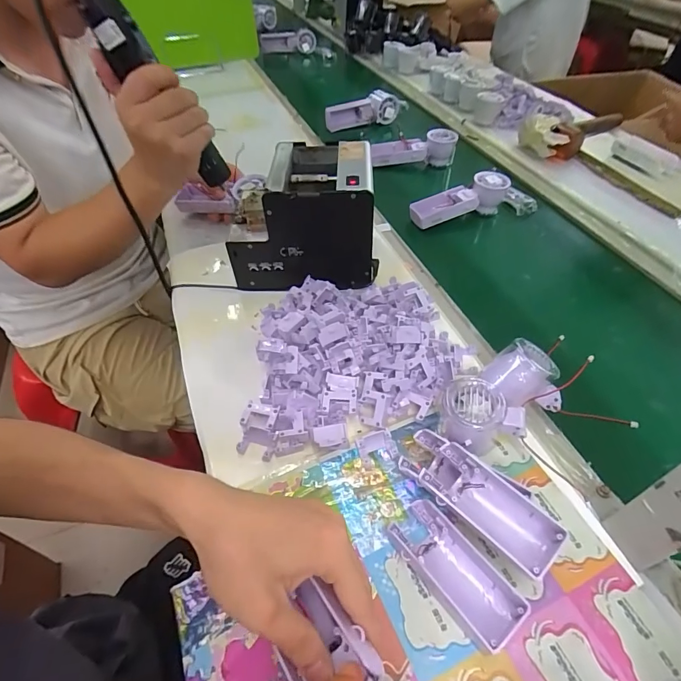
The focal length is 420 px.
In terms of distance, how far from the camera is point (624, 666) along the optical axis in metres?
0.30

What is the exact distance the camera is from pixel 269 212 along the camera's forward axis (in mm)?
479

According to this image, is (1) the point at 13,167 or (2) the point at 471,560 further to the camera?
(1) the point at 13,167

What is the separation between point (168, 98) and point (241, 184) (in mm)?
211

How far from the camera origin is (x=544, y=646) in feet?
1.00

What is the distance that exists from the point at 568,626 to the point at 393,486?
162mm

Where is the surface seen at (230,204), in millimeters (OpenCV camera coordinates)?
(-169, -209, 643)

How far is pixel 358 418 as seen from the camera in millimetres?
427

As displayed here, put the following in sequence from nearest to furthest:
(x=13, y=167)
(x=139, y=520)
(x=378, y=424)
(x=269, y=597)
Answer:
(x=269, y=597) < (x=139, y=520) < (x=378, y=424) < (x=13, y=167)

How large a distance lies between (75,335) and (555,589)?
2.477ft

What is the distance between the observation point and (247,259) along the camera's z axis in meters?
0.53

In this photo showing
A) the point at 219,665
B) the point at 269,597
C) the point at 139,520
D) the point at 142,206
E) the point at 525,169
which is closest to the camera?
the point at 269,597

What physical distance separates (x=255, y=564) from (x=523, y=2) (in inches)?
67.09

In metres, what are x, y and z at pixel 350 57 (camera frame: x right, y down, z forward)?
(0.032, -0.883, 1.300)

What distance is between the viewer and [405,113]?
98.3 cm

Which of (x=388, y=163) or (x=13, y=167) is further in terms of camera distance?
(x=388, y=163)

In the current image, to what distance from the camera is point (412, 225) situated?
0.70 meters

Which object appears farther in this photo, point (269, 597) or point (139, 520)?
point (139, 520)

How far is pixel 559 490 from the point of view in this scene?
14.77 inches

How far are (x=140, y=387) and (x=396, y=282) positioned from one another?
0.49 meters

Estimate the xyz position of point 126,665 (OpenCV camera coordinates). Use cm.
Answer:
(-20.9, 31.8, 40.8)

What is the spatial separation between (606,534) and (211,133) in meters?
0.56

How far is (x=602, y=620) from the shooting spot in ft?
1.03
